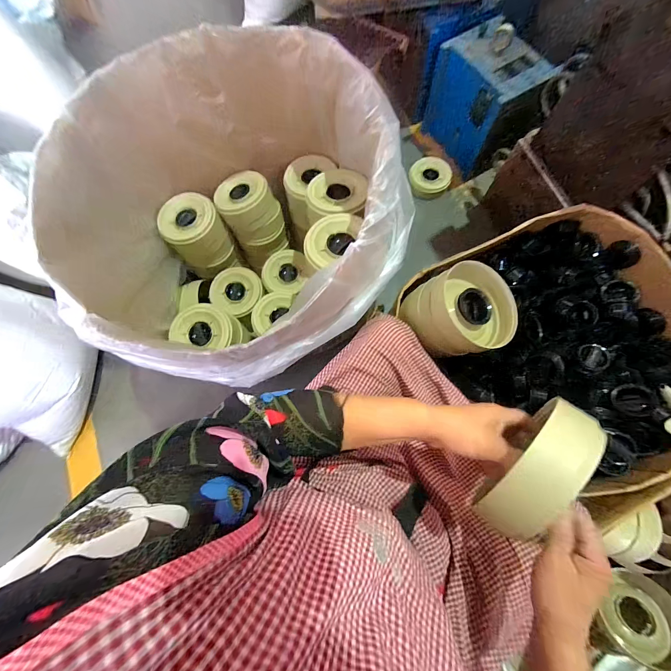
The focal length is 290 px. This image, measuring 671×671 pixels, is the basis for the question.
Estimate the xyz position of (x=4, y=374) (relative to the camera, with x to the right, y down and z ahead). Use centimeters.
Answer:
(-114.2, 13.6, 100.7)

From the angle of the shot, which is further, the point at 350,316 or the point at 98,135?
the point at 98,135

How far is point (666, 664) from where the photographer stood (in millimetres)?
625

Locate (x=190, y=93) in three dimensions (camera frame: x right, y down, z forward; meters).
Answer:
(-0.329, -0.548, 0.662)

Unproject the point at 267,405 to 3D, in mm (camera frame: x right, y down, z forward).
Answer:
(-75, 77, 322)

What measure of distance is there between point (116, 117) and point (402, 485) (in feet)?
2.916

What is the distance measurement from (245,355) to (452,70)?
1234mm

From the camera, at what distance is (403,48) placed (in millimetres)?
1061

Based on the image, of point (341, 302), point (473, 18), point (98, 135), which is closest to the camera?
point (341, 302)

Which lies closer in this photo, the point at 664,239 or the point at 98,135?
the point at 98,135

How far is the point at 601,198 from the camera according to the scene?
0.721 metres

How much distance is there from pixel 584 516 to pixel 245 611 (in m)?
0.350

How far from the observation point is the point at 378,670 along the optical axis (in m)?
0.183

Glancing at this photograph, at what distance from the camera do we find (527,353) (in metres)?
0.623

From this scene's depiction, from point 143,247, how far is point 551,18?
138.2 cm

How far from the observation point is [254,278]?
0.908 m

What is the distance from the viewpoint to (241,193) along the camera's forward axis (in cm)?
81.5

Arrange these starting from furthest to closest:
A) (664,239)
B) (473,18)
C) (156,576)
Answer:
1. (473,18)
2. (664,239)
3. (156,576)

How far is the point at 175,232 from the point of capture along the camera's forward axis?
0.788m

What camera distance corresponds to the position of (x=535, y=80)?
0.910 m

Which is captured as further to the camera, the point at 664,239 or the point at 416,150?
the point at 416,150

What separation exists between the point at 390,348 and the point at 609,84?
766 millimetres
